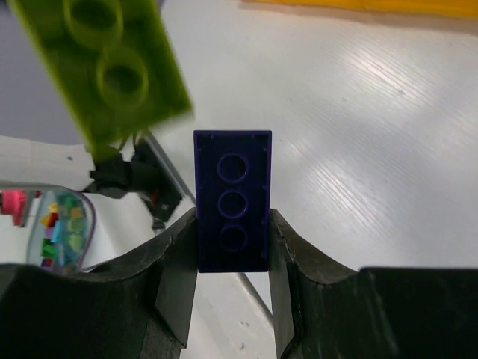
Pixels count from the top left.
Would shifting the green brick at (105, 51) to the right, in the camera's view, reduce its clearance from the dark purple-blue lego at (231, 158)?
Answer:
yes
For an observer opposite the camera and looking at it, does the green brick at (105, 51) appear to the left of the dark purple-blue lego at (231, 158)?
Answer:
no
If the green brick at (105, 51) and the dark purple-blue lego at (231, 158) were towed in a line straight toward the camera, would the green brick at (105, 51) be in front?
Answer:
yes
Of the green brick at (105, 51) and the dark purple-blue lego at (231, 158), is the dark purple-blue lego at (231, 158) the one that isn't nearer the camera?
Answer:
yes
